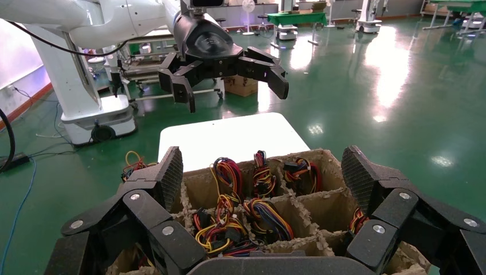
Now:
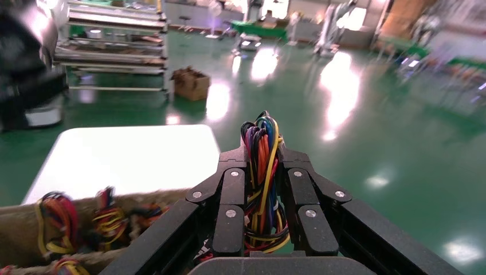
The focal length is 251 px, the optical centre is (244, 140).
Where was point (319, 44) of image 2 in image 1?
[361, 20]
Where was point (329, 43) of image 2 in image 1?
[372, 18]
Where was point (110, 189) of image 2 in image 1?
[262, 152]
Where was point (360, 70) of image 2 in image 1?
[410, 41]
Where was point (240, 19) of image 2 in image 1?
[275, 10]
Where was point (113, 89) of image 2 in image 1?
[170, 96]
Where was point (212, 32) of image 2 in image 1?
[248, 29]
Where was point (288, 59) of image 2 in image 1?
[328, 42]
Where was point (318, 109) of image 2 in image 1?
[370, 88]
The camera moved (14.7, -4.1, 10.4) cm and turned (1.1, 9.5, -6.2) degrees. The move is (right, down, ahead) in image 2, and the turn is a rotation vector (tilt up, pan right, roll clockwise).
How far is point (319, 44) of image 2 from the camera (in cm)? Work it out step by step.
Same point in image 1: (361, 20)
Lens distortion: small
Corrected for the turn = (361, 20) rotated by (-1.1, -9.5, 6.2) degrees = (324, 43)
Shift in x = 324 - 319 = 5 px, too small to triangulate
Estimated depth ~ 681.1 cm
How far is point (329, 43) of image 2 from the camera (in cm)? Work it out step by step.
Same point in image 1: (372, 18)
Lens distortion: small
Corrected for the turn = (372, 18) rotated by (-1.1, -9.5, 6.2) degrees = (333, 43)
Shift in x = 333 - 329 = 4 px, too small to triangulate
Estimated depth ~ 676.1 cm
